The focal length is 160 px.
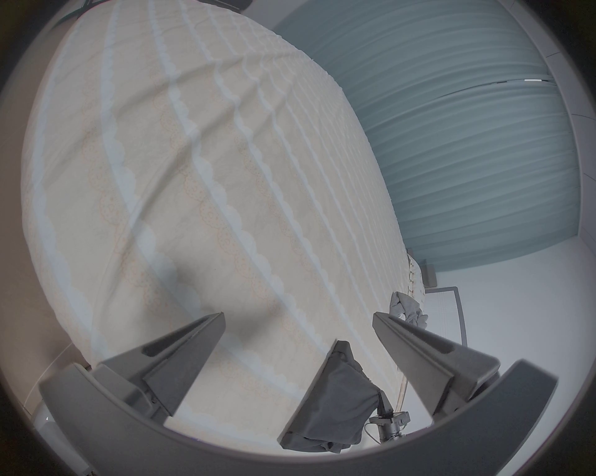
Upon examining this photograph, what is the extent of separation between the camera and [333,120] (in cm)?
46.7

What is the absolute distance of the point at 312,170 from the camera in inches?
11.04

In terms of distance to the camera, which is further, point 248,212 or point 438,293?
point 438,293

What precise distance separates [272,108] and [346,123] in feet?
1.828

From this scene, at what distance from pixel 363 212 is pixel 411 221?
4.409 feet

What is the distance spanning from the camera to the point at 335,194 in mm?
332

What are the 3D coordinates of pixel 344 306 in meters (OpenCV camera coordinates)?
(0.087, 0.126, 0.277)

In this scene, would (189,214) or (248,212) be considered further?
(248,212)

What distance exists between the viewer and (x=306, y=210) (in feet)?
0.794

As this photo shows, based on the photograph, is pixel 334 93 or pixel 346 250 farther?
pixel 334 93

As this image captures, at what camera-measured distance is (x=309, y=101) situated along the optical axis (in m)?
0.352

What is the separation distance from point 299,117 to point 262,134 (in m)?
0.147

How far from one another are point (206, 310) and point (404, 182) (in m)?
1.683

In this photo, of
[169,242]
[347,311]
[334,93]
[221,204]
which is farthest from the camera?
[334,93]

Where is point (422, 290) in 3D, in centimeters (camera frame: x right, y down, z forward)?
(108.0, 45.2, 113.6)

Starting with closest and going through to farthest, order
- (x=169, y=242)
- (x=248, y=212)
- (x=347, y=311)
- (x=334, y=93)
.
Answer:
(x=169, y=242), (x=248, y=212), (x=347, y=311), (x=334, y=93)

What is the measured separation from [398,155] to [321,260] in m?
1.503

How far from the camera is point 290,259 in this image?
198 mm

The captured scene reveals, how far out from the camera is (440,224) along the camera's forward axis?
4.125ft

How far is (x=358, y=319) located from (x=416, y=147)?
5.003ft

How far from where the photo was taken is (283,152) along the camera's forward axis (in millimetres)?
226

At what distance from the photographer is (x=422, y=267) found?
1.508 m

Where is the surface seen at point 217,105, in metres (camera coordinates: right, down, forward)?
(-0.096, -0.160, 0.147)
